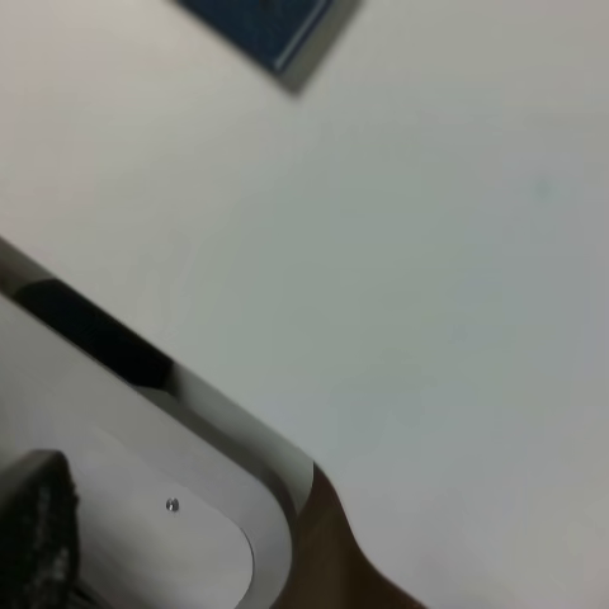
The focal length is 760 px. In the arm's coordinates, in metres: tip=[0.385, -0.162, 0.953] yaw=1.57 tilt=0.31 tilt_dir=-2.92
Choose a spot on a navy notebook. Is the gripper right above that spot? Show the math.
Navy notebook: pixel (270, 28)
Going straight down, the gripper lands at: (381, 335)
Gap right in the picture ≈ -0.046 m
Gap up in the picture ≈ 0.130 m
Picture right, in the arm's axes = (cos(yaw), sin(yaw)) = (cos(1.57), sin(1.57)) = (0.001, 1.000)
Picture up, in the arm's axes = (-sin(yaw), cos(yaw)) = (-1.000, 0.001)
Move = gap right × picture right + gap up × picture up = -0.046 × (0.001, 1.000) + 0.130 × (-1.000, 0.001) = (-0.130, -0.046) m
Goal = tip + move = (0.385, -0.162) + (-0.130, -0.046) = (0.255, -0.208) m
Length of the move = √((-0.130)² + (-0.046)²) = 0.138 m
Lined up (within 0.02 m)? 0.138 ≥ 0.02, so no
